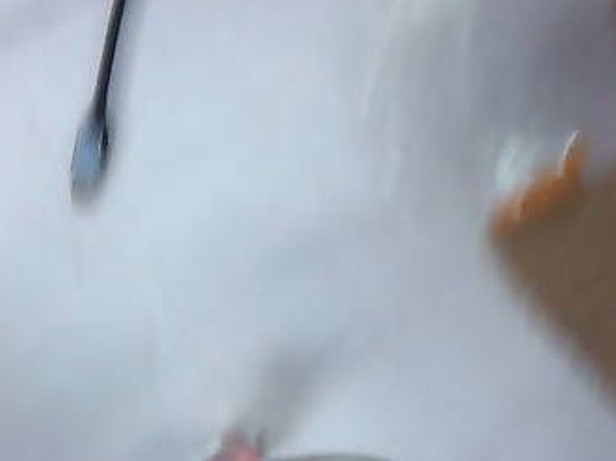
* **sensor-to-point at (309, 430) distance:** 0.301 m
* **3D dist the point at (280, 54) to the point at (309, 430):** 0.155 m
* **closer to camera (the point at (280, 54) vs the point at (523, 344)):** The point at (523, 344)
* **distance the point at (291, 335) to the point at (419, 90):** 0.112 m
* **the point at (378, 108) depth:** 0.343 m
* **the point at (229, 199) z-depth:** 0.339 m
